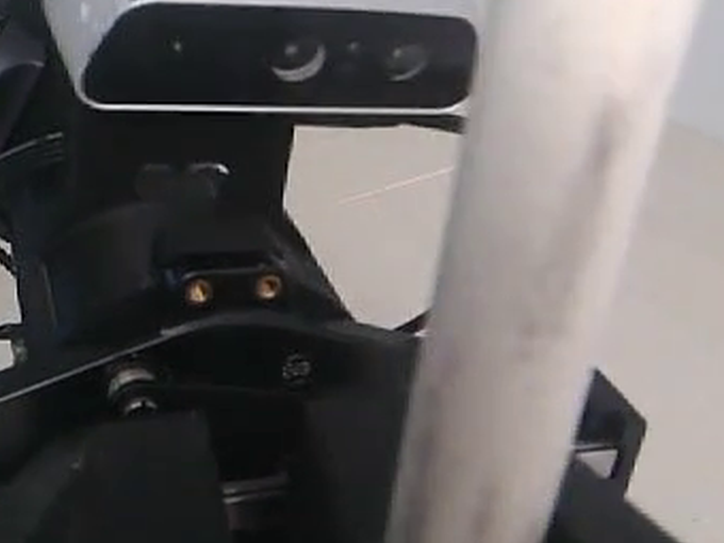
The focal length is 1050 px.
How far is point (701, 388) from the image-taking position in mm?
561

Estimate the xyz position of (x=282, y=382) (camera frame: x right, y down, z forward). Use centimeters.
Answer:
(-1.4, 1.9, 18.3)

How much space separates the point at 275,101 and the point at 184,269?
0.034 metres

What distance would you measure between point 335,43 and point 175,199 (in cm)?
4.7

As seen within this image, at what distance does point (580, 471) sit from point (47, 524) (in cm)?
5.0

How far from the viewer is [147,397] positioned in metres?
0.173

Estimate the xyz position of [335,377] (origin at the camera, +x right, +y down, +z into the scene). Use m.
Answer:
(-0.005, 0.018, 0.182)

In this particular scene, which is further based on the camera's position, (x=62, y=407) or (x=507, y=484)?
(x=62, y=407)

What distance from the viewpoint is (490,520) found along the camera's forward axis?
88 mm

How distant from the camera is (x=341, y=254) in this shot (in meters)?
0.700

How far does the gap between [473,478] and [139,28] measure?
106 mm

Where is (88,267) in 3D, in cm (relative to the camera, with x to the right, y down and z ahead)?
(-5.1, -0.1, 19.3)

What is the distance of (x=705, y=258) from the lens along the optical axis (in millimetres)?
663

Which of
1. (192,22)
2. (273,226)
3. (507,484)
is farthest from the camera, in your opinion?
(273,226)

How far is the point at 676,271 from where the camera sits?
0.657m

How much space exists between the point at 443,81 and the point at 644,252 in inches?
20.60

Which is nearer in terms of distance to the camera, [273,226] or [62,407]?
[62,407]

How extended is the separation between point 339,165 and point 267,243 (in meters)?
0.627

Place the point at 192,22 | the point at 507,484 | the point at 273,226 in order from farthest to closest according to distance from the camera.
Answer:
the point at 273,226
the point at 192,22
the point at 507,484

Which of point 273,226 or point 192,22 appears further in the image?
point 273,226

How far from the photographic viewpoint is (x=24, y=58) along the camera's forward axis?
9.71 inches

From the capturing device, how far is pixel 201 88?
0.580ft

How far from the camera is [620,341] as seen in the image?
23.86 inches
